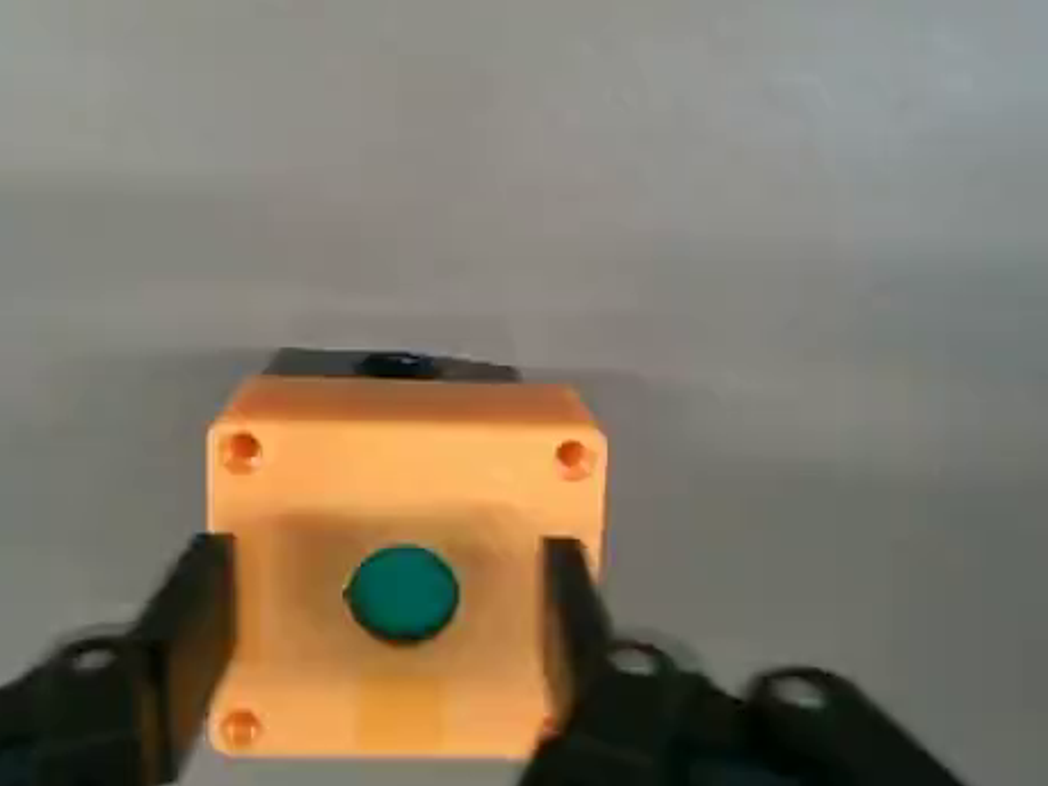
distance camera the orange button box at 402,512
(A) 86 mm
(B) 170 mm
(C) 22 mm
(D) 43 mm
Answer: (B)
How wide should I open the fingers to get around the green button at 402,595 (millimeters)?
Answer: 21 mm.
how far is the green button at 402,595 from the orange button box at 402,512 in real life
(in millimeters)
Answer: 17 mm.
